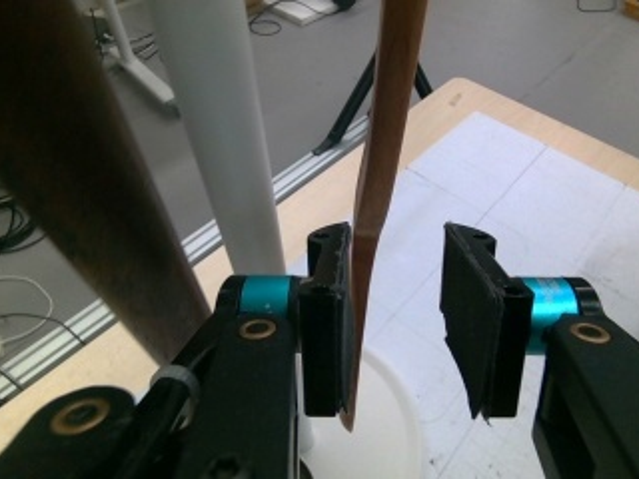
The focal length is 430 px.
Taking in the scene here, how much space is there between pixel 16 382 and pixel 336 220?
952mm

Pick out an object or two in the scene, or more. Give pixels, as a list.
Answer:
- spatula [382,180]

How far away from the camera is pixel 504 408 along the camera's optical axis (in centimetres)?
7.8

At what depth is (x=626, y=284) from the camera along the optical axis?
485 mm

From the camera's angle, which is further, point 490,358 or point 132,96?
point 132,96

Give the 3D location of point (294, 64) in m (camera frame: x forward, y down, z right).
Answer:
(1.930, -0.777, -0.107)

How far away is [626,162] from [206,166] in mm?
733

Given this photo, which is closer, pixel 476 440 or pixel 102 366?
pixel 476 440

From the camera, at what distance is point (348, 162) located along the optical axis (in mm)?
643

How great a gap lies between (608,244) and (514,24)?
2.149m

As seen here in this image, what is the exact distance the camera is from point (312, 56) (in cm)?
197.0

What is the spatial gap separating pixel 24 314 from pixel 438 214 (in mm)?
1134

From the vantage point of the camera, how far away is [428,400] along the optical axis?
409mm

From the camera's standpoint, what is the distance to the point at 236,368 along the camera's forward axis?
0.061m

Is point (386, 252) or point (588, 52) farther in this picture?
point (588, 52)

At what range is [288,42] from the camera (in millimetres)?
2037

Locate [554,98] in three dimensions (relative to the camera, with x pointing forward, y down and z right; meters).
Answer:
(1.803, -0.617, 1.027)

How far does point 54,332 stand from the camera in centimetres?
114.7
